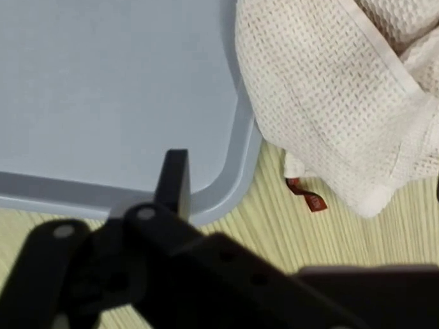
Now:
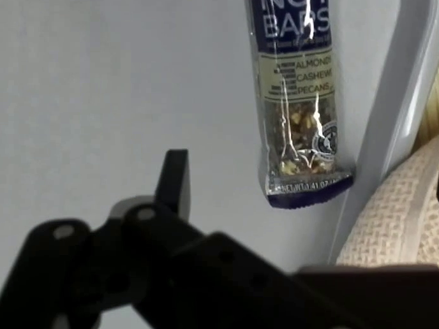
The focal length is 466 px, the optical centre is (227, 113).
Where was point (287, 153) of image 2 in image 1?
out of view
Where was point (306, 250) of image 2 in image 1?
out of view
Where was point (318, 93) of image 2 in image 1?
out of view
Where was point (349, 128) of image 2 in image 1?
out of view
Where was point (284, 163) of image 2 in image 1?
out of view
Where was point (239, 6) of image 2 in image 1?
out of view
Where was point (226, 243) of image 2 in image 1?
on the gripper
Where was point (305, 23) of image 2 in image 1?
out of view
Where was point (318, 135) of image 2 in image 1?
out of view
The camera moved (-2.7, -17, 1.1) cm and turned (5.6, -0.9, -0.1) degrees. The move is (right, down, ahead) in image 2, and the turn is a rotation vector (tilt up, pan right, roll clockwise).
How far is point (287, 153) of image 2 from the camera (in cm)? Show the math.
Same point in image 1: out of view, so can't triangulate
Estimated depth ≈ 23.4 cm
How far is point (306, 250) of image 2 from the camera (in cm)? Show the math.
Same point in image 1: out of view, so can't triangulate
Estimated depth ≈ 26.9 cm
